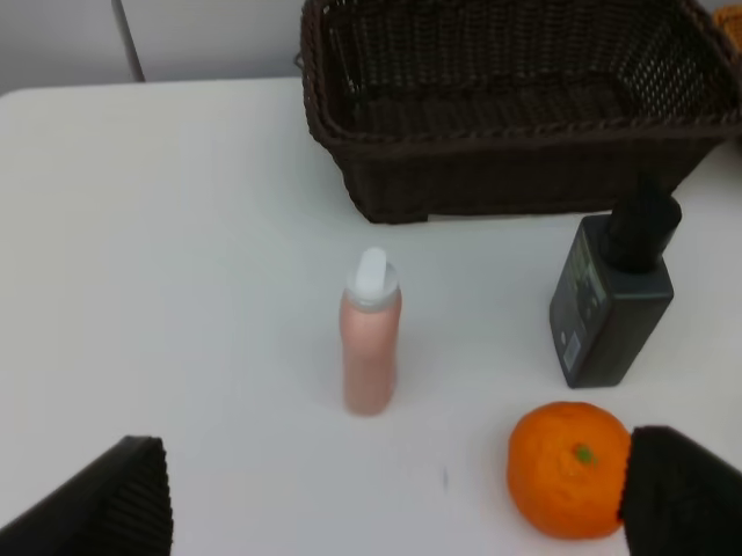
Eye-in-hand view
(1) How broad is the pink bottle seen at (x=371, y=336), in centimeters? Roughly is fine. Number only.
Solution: 3
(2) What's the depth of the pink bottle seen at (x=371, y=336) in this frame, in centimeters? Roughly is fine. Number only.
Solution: 36
